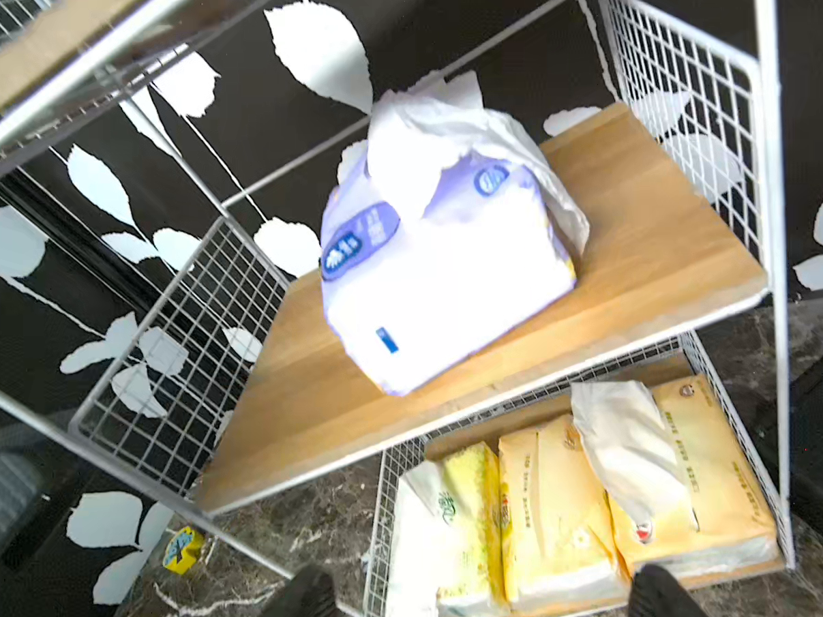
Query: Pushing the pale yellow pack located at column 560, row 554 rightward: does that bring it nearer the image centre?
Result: no
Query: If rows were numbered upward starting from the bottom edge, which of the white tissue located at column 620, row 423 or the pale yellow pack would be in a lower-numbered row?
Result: the pale yellow pack
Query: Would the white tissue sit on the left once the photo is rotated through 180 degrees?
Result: yes
